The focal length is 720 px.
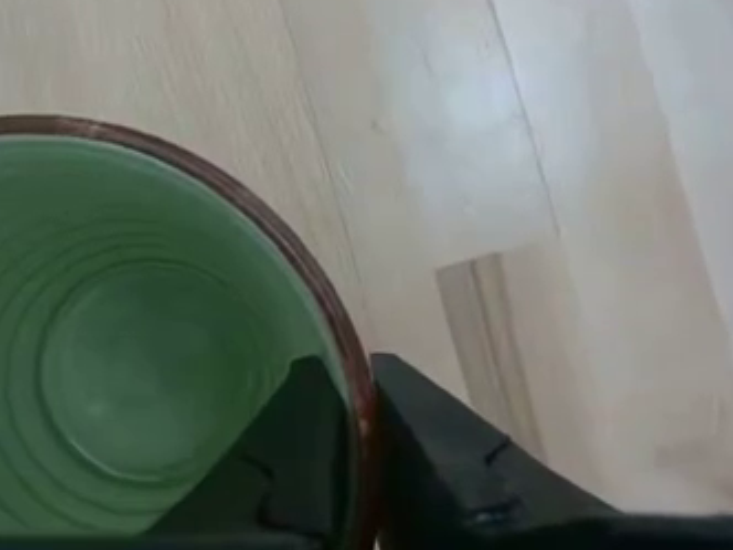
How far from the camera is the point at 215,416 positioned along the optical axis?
170 millimetres

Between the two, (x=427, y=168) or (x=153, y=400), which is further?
(x=427, y=168)

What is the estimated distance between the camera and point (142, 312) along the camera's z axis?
162mm

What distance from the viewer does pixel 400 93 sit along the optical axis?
0.794ft

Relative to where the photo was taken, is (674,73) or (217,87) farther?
(674,73)

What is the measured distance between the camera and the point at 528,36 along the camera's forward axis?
247 millimetres

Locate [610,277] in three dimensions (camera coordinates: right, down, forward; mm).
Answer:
(79, 1, 249)

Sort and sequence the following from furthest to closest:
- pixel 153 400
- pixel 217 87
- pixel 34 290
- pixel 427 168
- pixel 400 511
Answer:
pixel 427 168 → pixel 217 87 → pixel 153 400 → pixel 34 290 → pixel 400 511

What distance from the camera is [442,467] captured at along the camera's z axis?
0.240 ft

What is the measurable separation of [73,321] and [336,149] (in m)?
0.113

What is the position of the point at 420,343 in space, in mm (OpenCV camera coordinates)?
(17, 22, 242)

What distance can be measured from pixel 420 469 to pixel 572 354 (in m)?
0.182

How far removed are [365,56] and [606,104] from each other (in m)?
0.082

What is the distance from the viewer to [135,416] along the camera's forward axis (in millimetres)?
166

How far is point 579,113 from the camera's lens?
0.816 ft

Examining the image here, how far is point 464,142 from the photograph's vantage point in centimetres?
24.4

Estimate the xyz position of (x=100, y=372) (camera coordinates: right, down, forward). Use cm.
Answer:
(-6.2, 2.3, 16.2)

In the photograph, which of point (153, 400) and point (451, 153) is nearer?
point (153, 400)

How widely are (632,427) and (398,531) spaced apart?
184mm

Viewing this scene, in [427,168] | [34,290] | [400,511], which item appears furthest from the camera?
[427,168]

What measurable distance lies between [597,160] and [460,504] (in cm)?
20.3

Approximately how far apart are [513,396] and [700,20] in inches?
5.53

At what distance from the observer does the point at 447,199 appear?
0.243 m
